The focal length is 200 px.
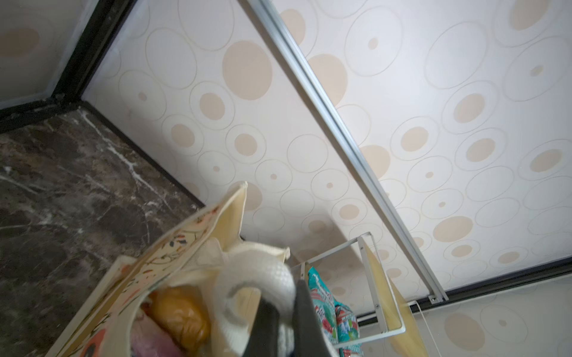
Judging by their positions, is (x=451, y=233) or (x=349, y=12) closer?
(x=349, y=12)

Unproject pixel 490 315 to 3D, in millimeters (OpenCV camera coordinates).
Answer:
(693, 427, 669)

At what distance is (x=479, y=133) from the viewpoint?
1.486ft

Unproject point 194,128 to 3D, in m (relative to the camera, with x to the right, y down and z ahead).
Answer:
(-0.217, -0.115, 0.493)

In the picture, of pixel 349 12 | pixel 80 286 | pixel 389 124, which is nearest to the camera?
pixel 80 286

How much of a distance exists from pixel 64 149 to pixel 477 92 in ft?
2.668

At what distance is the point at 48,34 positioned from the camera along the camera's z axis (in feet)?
1.080

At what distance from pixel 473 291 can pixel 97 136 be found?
121.1 cm

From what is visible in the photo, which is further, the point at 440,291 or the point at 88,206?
the point at 440,291

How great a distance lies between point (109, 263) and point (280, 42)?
1.546 feet

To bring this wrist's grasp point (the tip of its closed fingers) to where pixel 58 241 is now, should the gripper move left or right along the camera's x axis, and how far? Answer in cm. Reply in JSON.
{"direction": "left", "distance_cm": 34.5}

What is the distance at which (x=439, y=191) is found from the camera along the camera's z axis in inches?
21.22

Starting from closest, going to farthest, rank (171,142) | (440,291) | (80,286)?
1. (80,286)
2. (171,142)
3. (440,291)

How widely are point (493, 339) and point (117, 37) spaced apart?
49.65 inches

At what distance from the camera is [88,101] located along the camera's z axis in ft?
1.522

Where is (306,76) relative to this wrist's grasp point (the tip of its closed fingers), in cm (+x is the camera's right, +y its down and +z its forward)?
(4.5, -23.7, 29.5)

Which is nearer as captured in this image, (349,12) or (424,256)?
(349,12)

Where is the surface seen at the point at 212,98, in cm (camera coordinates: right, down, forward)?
(-16.0, -16.9, 45.3)

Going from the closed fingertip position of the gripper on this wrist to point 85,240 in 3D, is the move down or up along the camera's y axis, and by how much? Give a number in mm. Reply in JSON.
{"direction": "down", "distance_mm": 45}

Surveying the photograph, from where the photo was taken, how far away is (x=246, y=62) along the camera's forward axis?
0.410 metres

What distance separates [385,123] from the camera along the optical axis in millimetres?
455

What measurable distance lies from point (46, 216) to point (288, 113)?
45.2 cm

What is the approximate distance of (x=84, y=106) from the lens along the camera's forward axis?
44.9 cm

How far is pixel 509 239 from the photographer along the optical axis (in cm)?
61.0

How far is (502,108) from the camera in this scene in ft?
1.391

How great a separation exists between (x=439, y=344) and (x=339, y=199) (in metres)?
0.628

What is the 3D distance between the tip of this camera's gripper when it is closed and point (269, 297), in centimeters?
2.1
